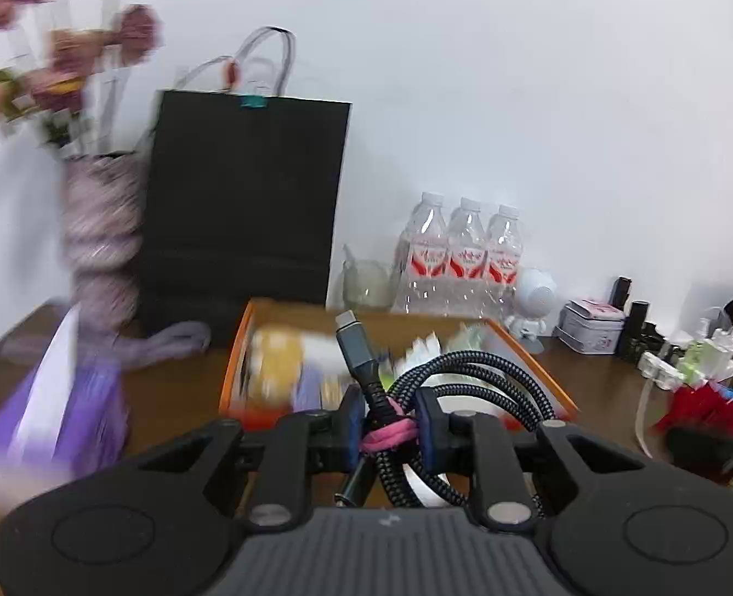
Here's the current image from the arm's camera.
The camera is separated from the white figurine seen at (x=532, y=305) by 0.62 m.
The purple tissue box seen at (x=58, y=420) and the white figurine seen at (x=532, y=305) are 0.63 m apart.
In camera coordinates, the purple tissue box seen at (x=58, y=420) has a depth of 0.21 m.
From where the picture was taken, the black paper bag seen at (x=244, y=212) is about 0.48 m away.
As far as I can tell, pixel (x=96, y=118) is 0.40 m from the camera.
